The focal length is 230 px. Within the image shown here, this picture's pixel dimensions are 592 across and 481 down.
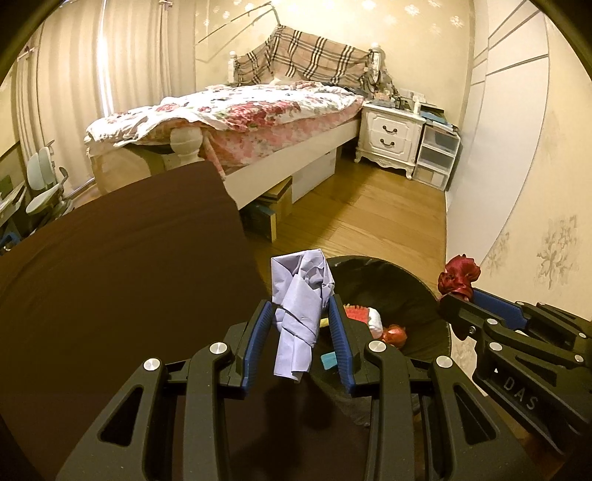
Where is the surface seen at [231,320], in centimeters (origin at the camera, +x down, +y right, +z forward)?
(5.1, -4.7, 15.0)

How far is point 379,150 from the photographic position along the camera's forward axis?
170.3 centimetres

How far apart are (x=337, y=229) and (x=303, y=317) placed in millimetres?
1106

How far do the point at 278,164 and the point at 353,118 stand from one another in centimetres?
99.4

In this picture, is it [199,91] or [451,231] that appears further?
[199,91]

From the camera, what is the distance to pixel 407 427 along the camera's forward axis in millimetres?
39

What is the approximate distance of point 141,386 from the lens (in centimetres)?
4.9

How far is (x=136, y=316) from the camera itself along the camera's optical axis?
0.146 meters

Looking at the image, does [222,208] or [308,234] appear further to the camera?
[308,234]

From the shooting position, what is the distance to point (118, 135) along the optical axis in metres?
0.663

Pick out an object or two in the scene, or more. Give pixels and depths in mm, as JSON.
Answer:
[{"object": "crumpled lavender paper wad", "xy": [300, 296], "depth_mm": 112}, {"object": "worktop", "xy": [130, 259], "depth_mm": 192}]

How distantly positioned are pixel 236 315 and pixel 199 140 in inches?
21.46

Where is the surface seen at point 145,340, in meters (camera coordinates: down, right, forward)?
(0.069, -0.114, 0.132)

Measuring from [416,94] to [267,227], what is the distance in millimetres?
1865

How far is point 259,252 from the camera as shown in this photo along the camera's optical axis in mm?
1038

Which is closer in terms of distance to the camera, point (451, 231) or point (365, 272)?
point (365, 272)

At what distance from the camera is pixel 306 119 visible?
3.228 ft

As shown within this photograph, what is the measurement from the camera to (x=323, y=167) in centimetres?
147.5
